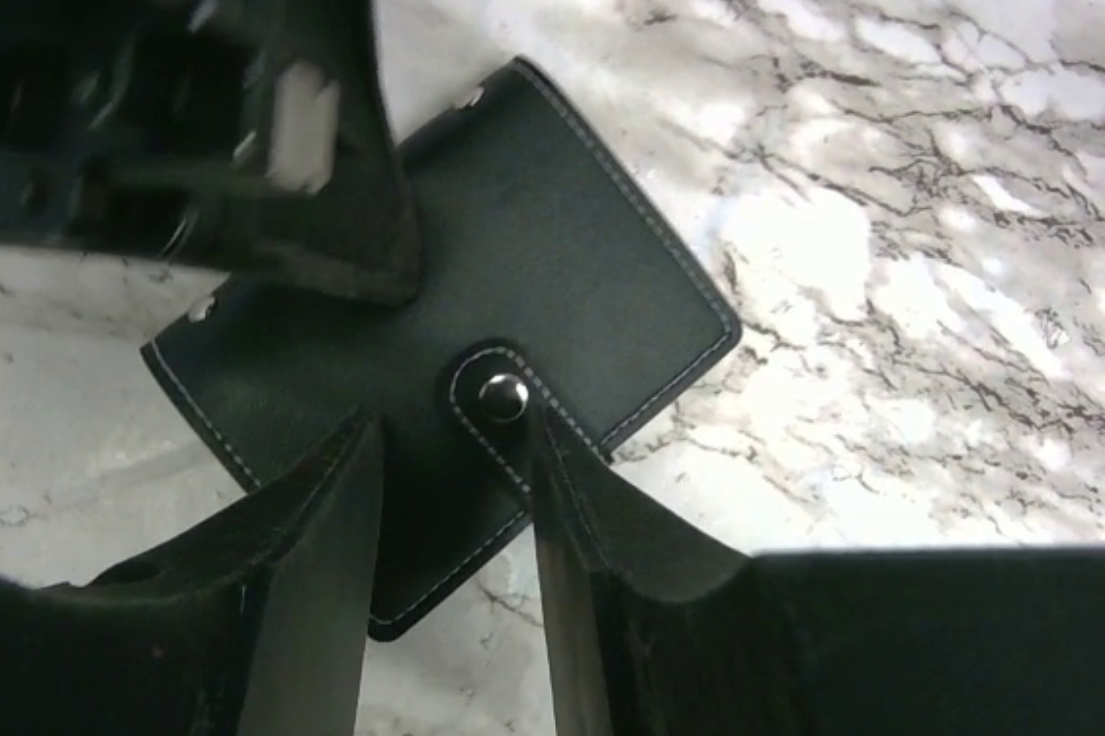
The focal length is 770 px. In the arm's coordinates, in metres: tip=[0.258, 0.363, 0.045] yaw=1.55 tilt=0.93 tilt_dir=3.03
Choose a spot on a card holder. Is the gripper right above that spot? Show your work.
Card holder: at (560, 276)
Spot straight below the gripper: (449, 423)
Gap right in the picture ≈ 0.023 m
Gap up in the picture ≈ 0.030 m
Picture right, in the arm's axes = (cos(yaw), sin(yaw)) = (cos(1.55), sin(1.55)) = (0.021, 1.000)
Picture up, in the arm's axes = (-sin(yaw), cos(yaw)) = (-1.000, 0.021)
Move = gap right × picture right + gap up × picture up = 0.023 × (0.021, 1.000) + 0.030 × (-1.000, 0.021) = (-0.030, 0.024) m
Goal = tip + move = (0.258, 0.363) + (-0.030, 0.024) = (0.228, 0.387) m
Distance to move = √((-0.030)² + 0.024²) = 0.038 m
Lined up (within 0.02 m)? 0.038 ≥ 0.02, so no
